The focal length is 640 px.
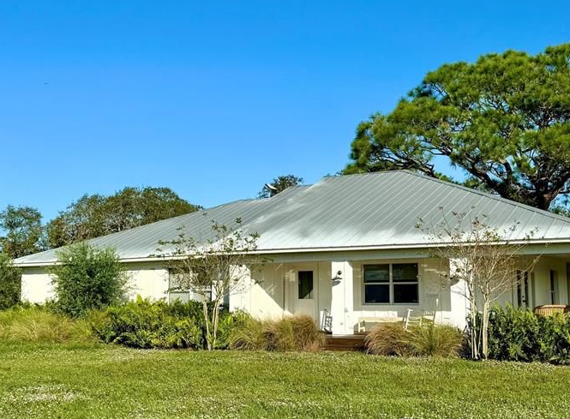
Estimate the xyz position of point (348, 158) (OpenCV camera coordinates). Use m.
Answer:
(3.25, -2.58, 32.33)

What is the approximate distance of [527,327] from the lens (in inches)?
480

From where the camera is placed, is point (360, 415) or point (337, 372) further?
point (337, 372)

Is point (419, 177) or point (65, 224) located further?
point (65, 224)

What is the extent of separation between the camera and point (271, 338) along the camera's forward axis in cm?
1498

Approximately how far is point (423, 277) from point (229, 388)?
934 cm

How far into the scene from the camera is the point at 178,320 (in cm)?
1580

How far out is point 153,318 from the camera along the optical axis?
15.9 m

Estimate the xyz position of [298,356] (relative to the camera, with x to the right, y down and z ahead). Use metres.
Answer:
(0.30, 3.08, 13.34)

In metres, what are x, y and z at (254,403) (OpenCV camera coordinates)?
(-0.39, 2.50, 8.29)

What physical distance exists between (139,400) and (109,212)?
33.9 metres

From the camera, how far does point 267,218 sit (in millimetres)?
20479

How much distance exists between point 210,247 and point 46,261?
8714 mm

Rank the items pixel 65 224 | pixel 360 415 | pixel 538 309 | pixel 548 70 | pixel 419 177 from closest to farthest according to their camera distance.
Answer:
pixel 360 415 → pixel 538 309 → pixel 419 177 → pixel 548 70 → pixel 65 224

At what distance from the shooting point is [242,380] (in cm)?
1021

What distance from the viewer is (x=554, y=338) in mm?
11910

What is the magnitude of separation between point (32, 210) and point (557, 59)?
3167cm

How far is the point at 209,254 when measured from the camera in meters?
15.6

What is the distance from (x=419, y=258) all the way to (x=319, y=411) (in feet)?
30.2

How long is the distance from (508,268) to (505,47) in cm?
1907

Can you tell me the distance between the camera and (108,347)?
15.9m

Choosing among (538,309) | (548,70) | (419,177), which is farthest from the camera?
(548,70)
